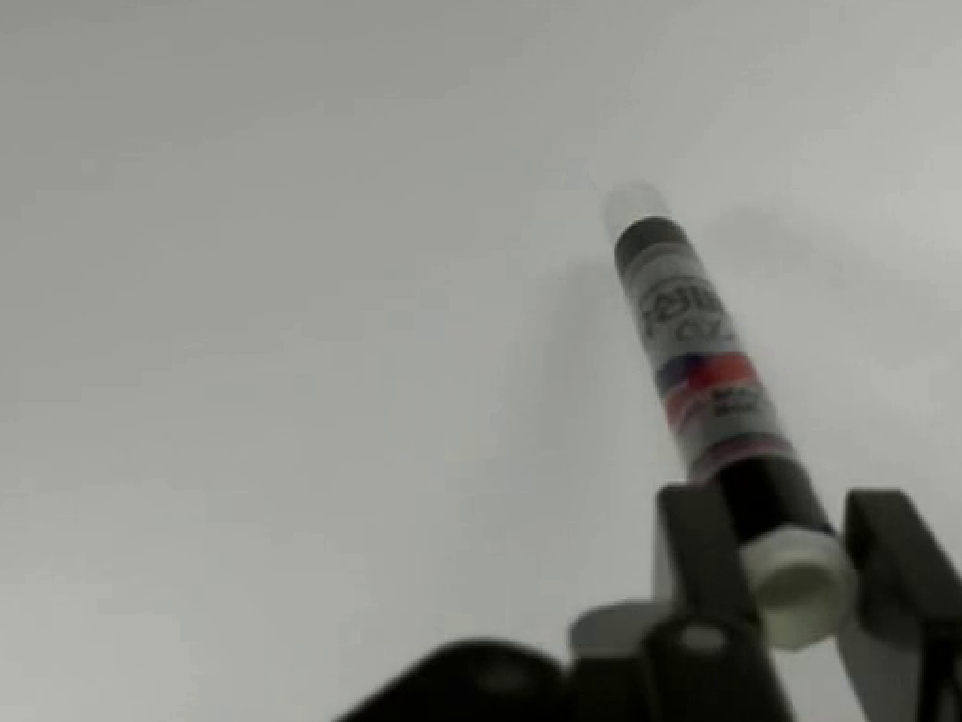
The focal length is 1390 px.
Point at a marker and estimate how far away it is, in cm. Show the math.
Pixel: (716, 404)
Edges: (673, 435), (766, 391)
Apparent size = sqrt((766 - 673)^2 + (435 - 391)^2) = 103 px
Actual size ≈ 1.5 cm
Distance from the camera = focal length * actual size / apparent size = 1390 * 1.5 / 103 = 20.2 cm
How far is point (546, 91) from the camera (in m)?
0.323
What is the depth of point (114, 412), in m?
0.343
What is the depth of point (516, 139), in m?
0.323
